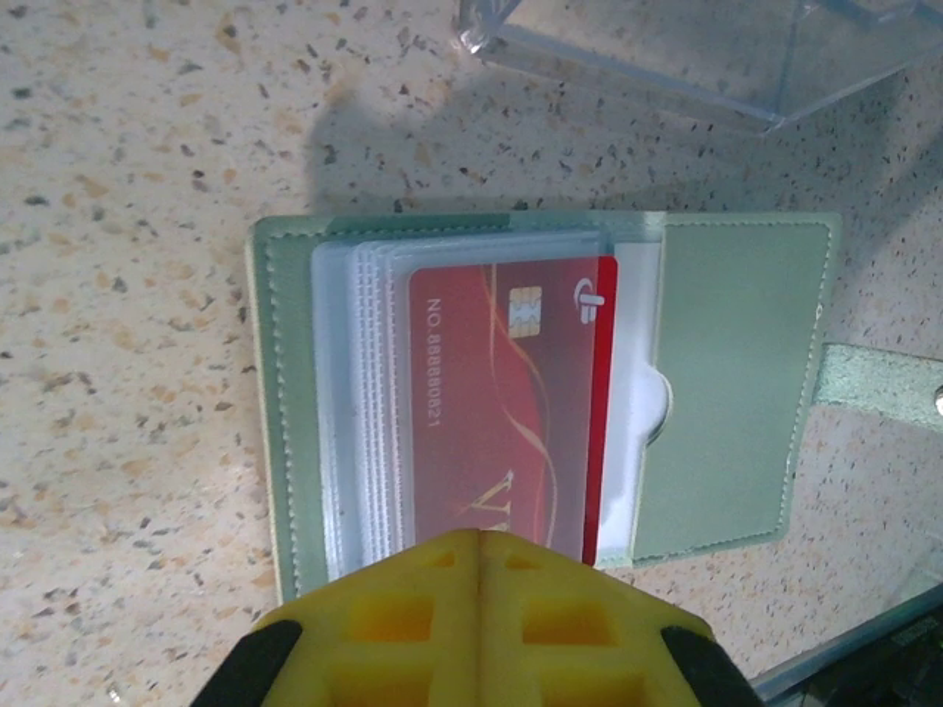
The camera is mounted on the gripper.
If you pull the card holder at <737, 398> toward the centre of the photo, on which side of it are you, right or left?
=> Left
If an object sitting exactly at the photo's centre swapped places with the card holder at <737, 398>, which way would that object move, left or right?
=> Right
